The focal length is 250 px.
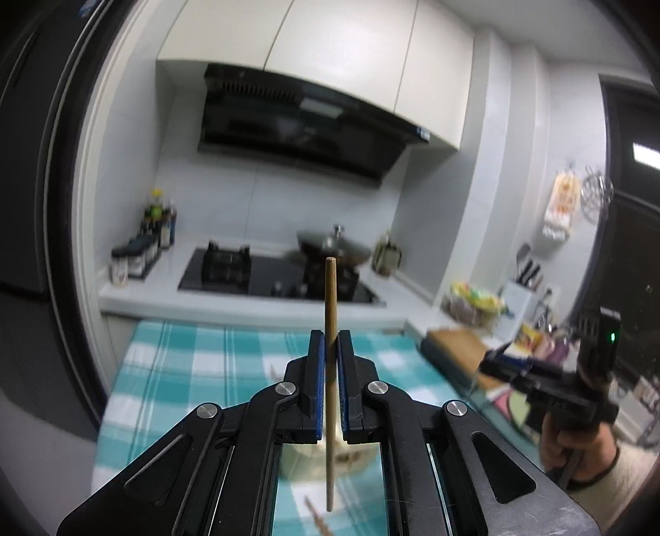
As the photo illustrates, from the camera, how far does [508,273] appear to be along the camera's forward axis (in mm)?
921

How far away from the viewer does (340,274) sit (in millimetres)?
1028

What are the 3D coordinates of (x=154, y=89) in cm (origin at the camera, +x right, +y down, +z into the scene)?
(-60.1, -63.6, 55.0)

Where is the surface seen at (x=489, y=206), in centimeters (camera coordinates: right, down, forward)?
(73.3, -30.2, 96.5)

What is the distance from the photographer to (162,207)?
87.8 cm

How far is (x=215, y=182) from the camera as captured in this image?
1.022 meters

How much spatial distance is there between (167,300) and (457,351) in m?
0.864

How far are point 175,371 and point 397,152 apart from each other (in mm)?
1166

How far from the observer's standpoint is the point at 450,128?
2.914 ft

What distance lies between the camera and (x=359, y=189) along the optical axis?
1.265m

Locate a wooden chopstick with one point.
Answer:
(330, 313)

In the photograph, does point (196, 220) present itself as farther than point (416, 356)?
Yes

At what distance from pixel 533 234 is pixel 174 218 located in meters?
1.632

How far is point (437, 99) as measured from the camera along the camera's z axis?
0.817m

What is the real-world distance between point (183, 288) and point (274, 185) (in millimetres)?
658

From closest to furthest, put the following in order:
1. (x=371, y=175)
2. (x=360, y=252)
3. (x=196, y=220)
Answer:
(x=360, y=252)
(x=196, y=220)
(x=371, y=175)

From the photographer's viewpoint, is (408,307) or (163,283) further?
(408,307)

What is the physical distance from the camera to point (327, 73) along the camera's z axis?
66.5 cm
